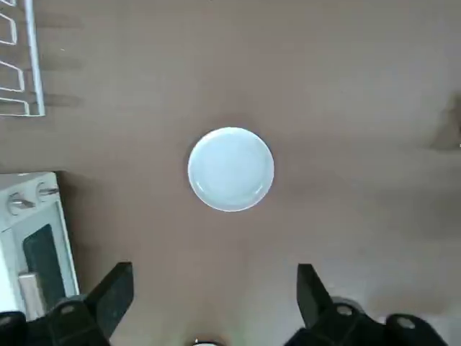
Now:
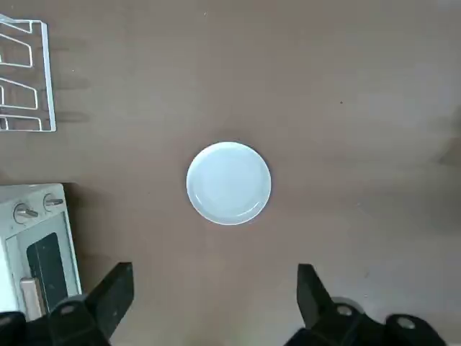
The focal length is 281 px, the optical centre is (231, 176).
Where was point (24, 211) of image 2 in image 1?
[19, 202]
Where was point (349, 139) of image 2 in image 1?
[350, 125]
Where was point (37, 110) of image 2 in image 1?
[23, 92]
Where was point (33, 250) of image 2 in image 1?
[29, 243]
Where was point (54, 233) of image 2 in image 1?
[48, 225]
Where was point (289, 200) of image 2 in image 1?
[291, 185]
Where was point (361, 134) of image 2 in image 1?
[361, 120]
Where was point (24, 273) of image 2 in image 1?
[21, 267]
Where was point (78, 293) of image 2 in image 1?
[75, 288]
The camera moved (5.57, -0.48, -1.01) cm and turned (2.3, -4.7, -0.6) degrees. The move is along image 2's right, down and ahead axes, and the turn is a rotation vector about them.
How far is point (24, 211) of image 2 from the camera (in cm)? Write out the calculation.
Same point in image 1: (19, 202)
Lens distortion: small
With the camera's turn undone = (19, 202) rotated by (-2.3, 4.7, 0.6) degrees = (52, 210)
Parallax in x = 52 - 24 = 28 px
Pixels from centre = 52 - 231 = -179 px
Depth = (focal length × move right - pixels from centre × move ahead) / parallax = (281 × 5.57 - (-179) × (-1.01)) / 28 = (1565.17 - 180.79) / 28 = 1384.38 / 28 = 49.4 cm
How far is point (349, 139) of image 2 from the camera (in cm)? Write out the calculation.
Same point in image 1: (350, 125)
Lens distortion: small
With the camera's turn undone = (350, 125) rotated by (-2.3, 4.7, 0.6) degrees = (378, 136)
Parallax in x = 378 - 349 = 29 px
Pixels from centre = 378 - 231 = 147 px
Depth = (focal length × move right - pixels from centre × move ahead) / parallax = (281 × 5.57 - 147 × (-1.01)) / 29 = (1565.17 - (-148.47)) / 29 = 1713.64 / 29 = 59.1 cm
